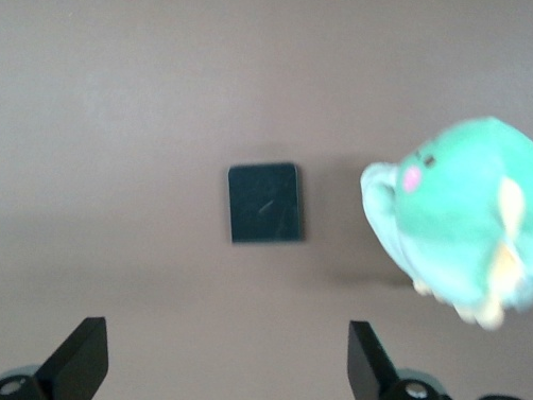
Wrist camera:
[request] If the robot grabbed at the view's centre and missed the green plush toy, on which side of the green plush toy did that attempt land, left or right?
[reply] Left.
[request] Could the gripper sweep through the whole right half of the photo and hit the green plush toy?
[reply] Yes.
